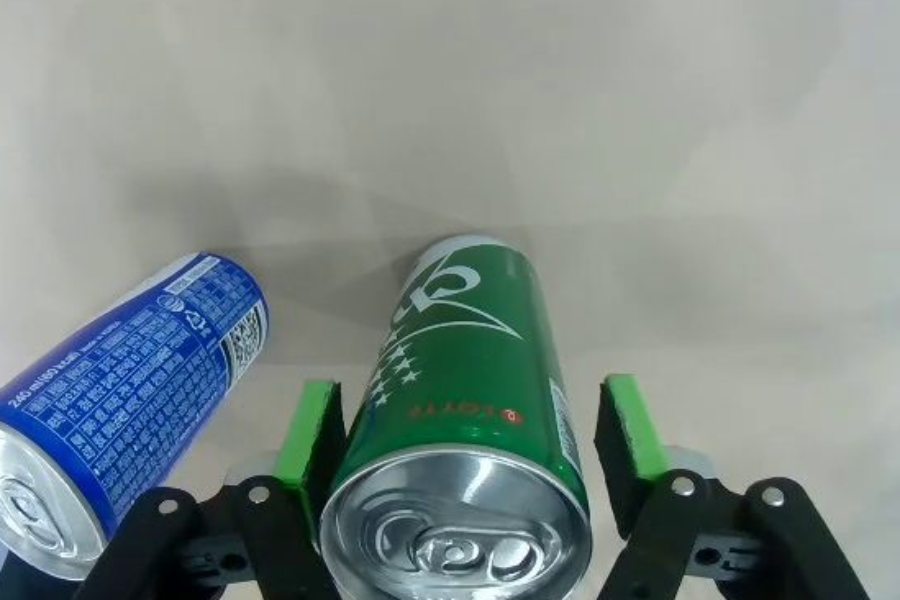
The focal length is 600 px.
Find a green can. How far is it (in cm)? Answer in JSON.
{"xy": [458, 504], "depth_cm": 9.6}
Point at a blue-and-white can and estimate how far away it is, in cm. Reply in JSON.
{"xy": [87, 430], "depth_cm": 12.2}
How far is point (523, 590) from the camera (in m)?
0.10
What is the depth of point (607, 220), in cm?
21.3
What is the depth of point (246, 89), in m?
0.21
